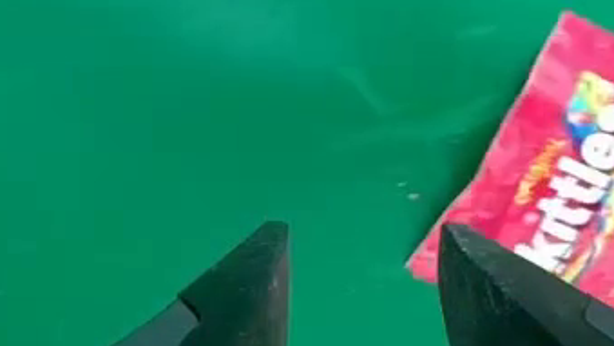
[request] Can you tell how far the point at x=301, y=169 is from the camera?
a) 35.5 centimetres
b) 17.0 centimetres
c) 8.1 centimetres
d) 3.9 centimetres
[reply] b) 17.0 centimetres
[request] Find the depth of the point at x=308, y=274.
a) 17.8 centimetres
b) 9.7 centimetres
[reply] a) 17.8 centimetres
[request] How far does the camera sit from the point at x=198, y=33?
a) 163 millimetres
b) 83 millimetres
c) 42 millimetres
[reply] a) 163 millimetres
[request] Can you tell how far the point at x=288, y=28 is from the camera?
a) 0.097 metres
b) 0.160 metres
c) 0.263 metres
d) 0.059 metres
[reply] b) 0.160 metres
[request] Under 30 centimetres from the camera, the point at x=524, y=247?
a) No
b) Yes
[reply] b) Yes
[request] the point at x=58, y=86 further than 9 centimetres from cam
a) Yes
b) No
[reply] a) Yes
